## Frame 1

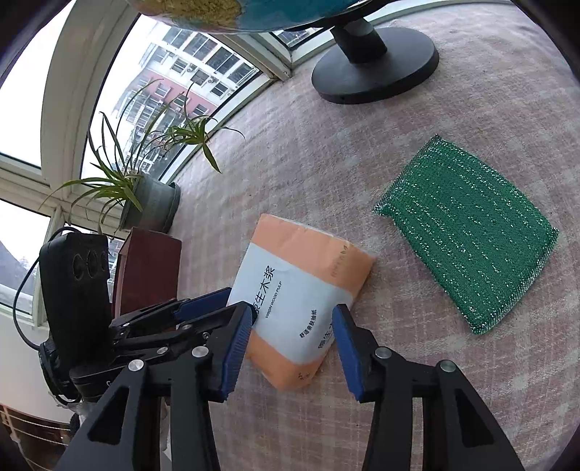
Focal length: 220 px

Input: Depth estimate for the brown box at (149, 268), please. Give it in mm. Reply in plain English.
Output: From the viewpoint of this photo, the brown box at (149, 268) is 319 mm away.
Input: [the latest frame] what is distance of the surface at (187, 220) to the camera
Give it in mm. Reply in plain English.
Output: The estimated depth of the surface at (187, 220) from the camera is 388 mm.
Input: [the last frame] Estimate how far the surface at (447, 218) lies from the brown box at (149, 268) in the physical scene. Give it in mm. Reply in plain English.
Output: The distance from the brown box at (149, 268) to the surface at (447, 218) is 393 mm.
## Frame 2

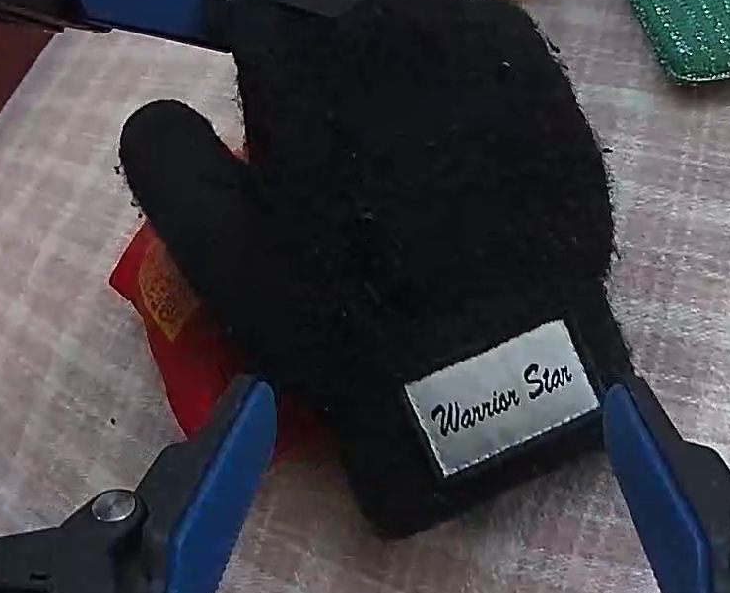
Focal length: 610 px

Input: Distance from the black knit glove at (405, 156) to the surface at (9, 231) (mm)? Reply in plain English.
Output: The distance of the surface at (9, 231) from the black knit glove at (405, 156) is about 254 mm.
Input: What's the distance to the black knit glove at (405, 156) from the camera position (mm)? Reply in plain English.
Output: From the lens, the black knit glove at (405, 156) is about 141 mm away.
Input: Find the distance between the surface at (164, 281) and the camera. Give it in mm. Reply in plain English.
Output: The surface at (164, 281) is at a depth of 176 mm.
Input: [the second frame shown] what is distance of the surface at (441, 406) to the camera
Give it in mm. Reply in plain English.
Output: The surface at (441, 406) lies at roughly 136 mm from the camera.
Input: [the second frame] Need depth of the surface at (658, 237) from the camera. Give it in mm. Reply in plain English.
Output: The depth of the surface at (658, 237) is 170 mm.
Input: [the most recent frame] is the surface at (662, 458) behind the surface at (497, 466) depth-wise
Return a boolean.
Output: false
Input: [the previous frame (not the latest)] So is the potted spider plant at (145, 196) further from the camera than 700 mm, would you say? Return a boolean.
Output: false
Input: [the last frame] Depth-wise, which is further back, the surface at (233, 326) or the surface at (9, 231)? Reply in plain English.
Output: Of the two, the surface at (233, 326) and the surface at (9, 231), the farther is the surface at (9, 231).
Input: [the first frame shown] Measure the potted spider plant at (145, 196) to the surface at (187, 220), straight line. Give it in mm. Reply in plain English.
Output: The surface at (187, 220) lies at a distance from the potted spider plant at (145, 196) of about 124 mm.
